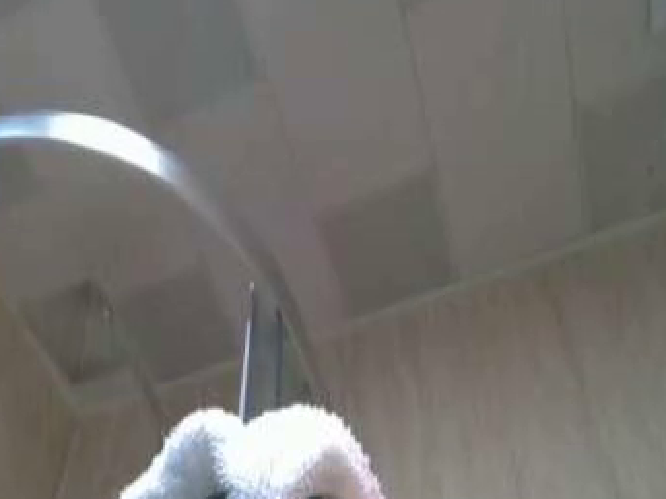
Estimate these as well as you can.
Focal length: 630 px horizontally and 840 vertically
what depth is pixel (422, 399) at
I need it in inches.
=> 60.4in
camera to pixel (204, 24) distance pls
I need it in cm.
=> 135.1cm
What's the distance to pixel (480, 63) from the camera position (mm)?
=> 1431mm
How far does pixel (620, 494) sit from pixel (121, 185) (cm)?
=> 116.3cm
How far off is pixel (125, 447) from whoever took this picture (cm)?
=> 168.2cm
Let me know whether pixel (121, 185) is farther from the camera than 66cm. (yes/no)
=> yes
